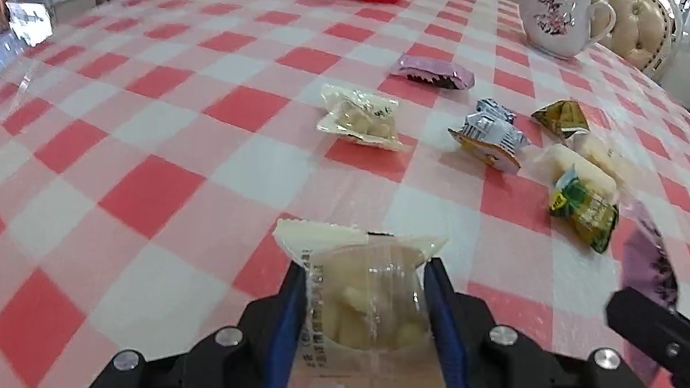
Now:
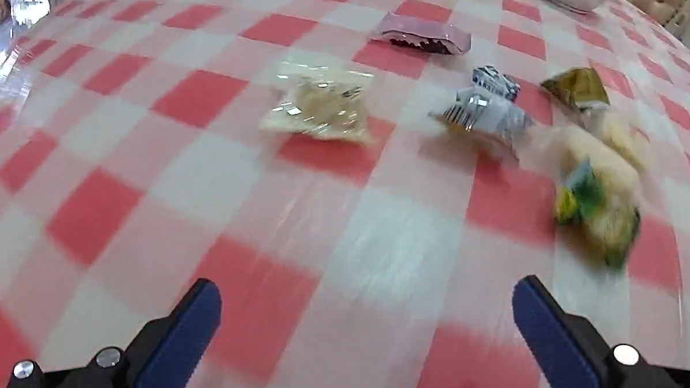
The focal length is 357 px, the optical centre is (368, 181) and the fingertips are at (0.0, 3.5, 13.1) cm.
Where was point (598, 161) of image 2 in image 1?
[582, 170]
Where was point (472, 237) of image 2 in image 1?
[487, 226]
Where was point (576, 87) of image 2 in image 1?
[561, 116]
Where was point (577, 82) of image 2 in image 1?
[562, 112]
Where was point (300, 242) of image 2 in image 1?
[351, 223]
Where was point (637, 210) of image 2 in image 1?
[616, 206]
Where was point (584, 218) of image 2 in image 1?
[573, 211]
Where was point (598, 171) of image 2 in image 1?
[582, 178]
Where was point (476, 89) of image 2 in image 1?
[482, 114]
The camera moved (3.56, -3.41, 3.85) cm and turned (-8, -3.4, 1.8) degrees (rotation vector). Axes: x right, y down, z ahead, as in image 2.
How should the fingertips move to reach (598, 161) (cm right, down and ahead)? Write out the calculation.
Same point in image 1: (582, 170)
Lens distortion: noticeable, but triangulation still works here
Corrected for the turn = (582, 170) rotated by (8, 3.4, -1.8) degrees = (614, 111)
Shift in y = 111 - 161 = -50 px
Pixels from centre = 111 - 181 = -70 px
Depth = (focal length * move down - pixels from centre * move ahead) / shift = (357 * (-3.41) - (-70) * 3.85) / (-50) = (-1217.37 - (-269.5)) / (-50) = -947.87 / (-50) = 19.0 cm
Right of the camera: about 14.5 cm
Down from the camera: about -1.3 cm
Offset = (right, down, depth) - fingertips = (14.5, -1.3, 19.0) - (0.0, 3.5, 13.1) = (14.5, -4.8, 5.9) cm
Between the fingers? no
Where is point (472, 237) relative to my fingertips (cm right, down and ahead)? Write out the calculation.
Same point in image 1: (487, 226)
Lens distortion: small
Corrected for the turn = (487, 226) rotated by (8, 3.4, -1.8) degrees = (511, 172)
Shift in y = 172 - 237 = -65 px
Pixels from centre = 172 - 181 = -9 px
Depth = (focal length * move down - pixels from centre * move ahead) / shift = (357 * (-3.41) - (-9) * 3.85) / (-65) = (-1217.37 - (-34.65)) / (-65) = -1182.72 / (-65) = 18.2 cm
Right of the camera: about 5.6 cm
Down from the camera: about 3.0 cm
Offset = (right, down, depth) - fingertips = (5.6, 3.0, 18.2) - (0.0, 3.5, 13.1) = (5.6, -0.5, 5.1) cm
Between the fingers? no
